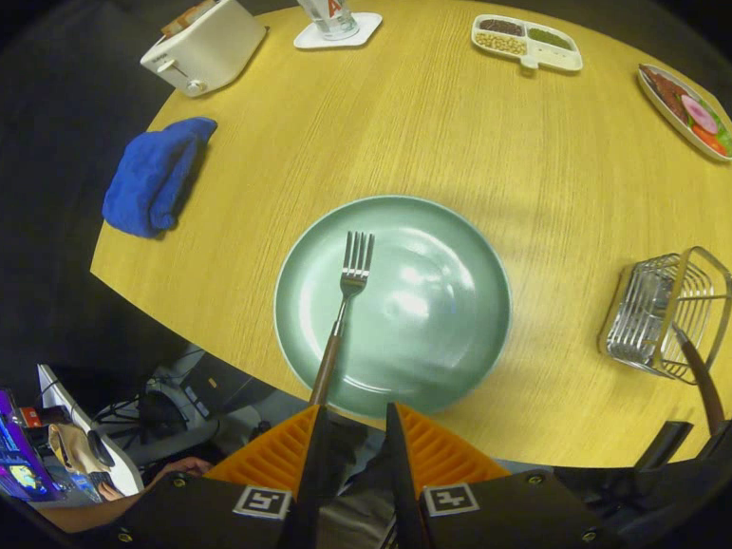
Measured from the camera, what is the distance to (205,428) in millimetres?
967

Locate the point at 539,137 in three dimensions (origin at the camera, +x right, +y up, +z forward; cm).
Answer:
(19.1, 17.6, 27.3)

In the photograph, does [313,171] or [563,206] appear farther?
[313,171]

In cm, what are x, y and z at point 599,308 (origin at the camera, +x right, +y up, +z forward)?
(21.8, -3.3, 22.9)

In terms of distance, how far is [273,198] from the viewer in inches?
13.32

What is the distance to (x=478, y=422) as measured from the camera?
24.1 centimetres

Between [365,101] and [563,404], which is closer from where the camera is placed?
[563,404]

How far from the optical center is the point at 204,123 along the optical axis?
37.3 cm

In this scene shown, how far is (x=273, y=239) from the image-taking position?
0.325m

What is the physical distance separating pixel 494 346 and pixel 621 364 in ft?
0.480

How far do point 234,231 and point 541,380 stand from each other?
0.372m

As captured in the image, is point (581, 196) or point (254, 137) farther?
point (254, 137)

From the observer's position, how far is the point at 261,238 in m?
0.329

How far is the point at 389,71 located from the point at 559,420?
507 millimetres

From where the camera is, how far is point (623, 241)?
231 mm

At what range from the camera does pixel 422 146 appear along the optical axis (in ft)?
1.002

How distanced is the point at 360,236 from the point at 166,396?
4.037 feet
